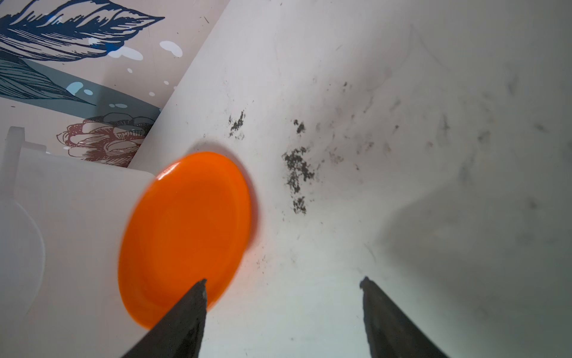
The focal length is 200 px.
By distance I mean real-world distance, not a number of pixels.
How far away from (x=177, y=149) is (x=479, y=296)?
0.327 meters

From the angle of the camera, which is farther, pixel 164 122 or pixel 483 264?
pixel 164 122

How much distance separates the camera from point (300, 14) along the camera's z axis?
0.536 ft

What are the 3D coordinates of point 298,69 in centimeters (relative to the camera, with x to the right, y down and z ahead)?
(1.1, -7.9, 15.9)

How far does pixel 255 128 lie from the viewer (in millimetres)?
187

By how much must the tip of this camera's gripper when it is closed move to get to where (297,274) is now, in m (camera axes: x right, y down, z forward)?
(0.010, 0.016, 0.051)

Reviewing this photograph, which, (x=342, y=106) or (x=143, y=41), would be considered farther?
(x=143, y=41)

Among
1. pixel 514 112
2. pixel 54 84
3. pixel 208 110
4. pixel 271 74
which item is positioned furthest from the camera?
pixel 54 84

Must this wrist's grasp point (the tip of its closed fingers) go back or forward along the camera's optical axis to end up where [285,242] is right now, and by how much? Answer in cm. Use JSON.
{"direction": "forward", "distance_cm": 6.1}

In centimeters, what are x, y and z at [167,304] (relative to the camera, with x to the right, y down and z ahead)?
(-11.7, 11.9, 20.0)

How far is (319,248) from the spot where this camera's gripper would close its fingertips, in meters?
0.049

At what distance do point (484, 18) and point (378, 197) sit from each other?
0.301ft

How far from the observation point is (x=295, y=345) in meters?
0.142

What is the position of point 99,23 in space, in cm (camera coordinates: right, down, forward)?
(-22.1, -17.0, 23.8)

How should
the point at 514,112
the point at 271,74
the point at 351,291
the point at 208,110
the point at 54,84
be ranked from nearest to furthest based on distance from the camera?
the point at 514,112
the point at 351,291
the point at 271,74
the point at 208,110
the point at 54,84

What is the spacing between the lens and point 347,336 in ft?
0.394

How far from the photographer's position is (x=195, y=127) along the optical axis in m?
0.262

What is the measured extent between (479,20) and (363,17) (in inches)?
2.37

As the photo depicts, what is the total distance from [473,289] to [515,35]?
10.4 centimetres

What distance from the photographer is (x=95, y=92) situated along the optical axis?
30.8 cm

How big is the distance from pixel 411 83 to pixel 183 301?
14.6cm

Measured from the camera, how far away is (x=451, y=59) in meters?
0.099

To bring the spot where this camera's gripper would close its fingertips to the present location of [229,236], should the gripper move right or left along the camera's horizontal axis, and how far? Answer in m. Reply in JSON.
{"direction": "left", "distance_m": 0.051}

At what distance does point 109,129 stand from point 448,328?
1.679 ft

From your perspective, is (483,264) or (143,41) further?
(143,41)

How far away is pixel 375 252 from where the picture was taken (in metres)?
0.114

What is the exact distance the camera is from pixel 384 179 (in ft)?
0.374
